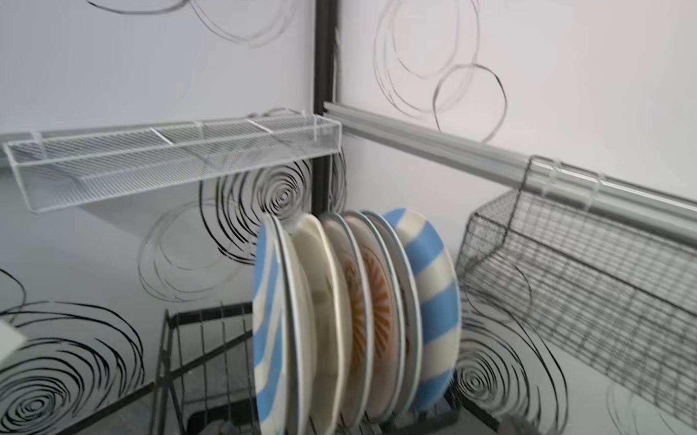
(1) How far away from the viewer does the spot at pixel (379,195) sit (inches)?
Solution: 27.8
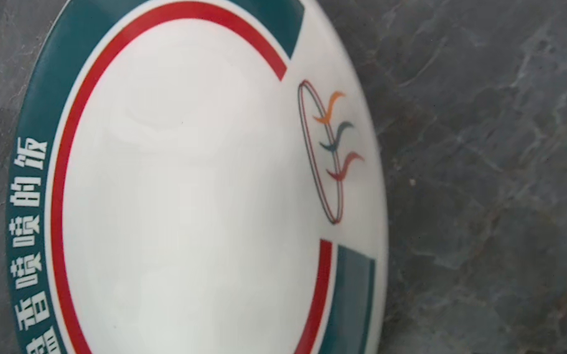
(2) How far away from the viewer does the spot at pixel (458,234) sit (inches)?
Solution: 4.4
